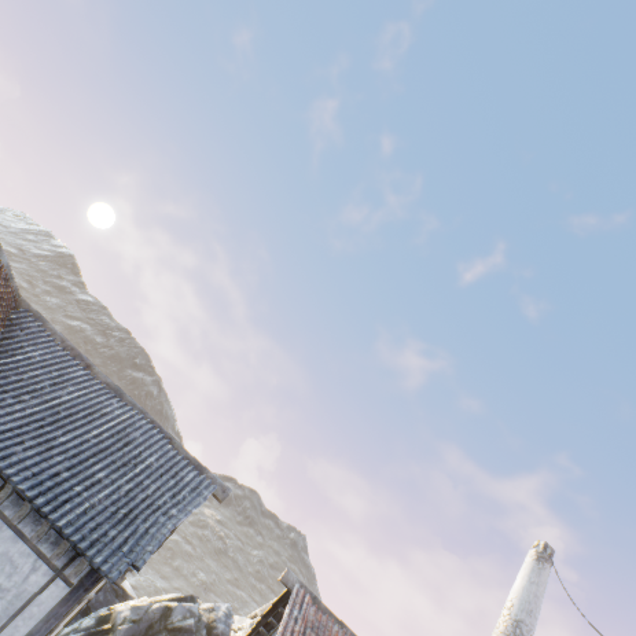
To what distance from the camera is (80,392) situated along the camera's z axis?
34.4 ft

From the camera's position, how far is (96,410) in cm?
1030

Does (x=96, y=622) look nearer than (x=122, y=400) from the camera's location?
No

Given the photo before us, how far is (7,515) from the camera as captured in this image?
7.89 m

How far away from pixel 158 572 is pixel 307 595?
5527 cm

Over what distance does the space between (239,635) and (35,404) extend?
13.1 meters

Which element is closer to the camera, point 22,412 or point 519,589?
point 22,412

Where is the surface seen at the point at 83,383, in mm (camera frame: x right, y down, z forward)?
(-5966, 1726, 10804)

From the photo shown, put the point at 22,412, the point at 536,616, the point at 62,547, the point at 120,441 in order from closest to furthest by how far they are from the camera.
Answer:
the point at 62,547 < the point at 22,412 < the point at 120,441 < the point at 536,616

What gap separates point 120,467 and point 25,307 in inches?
217

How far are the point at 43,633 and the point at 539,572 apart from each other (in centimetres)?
1380

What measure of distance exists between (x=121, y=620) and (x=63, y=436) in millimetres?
10985

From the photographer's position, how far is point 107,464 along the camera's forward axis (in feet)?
30.2

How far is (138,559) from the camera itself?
25.7 feet

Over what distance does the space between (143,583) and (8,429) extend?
162ft

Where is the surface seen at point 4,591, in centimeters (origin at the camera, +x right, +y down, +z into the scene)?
(-564, 494, 729)

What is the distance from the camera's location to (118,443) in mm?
9954

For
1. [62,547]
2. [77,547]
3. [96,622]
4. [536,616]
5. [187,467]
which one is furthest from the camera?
[96,622]

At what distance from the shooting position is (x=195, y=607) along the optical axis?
1680cm

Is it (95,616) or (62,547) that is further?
(95,616)

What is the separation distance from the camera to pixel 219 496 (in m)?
10.8

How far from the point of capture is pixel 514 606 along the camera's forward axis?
12882 millimetres

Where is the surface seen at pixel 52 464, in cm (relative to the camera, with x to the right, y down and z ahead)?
(-526, 295, 829)
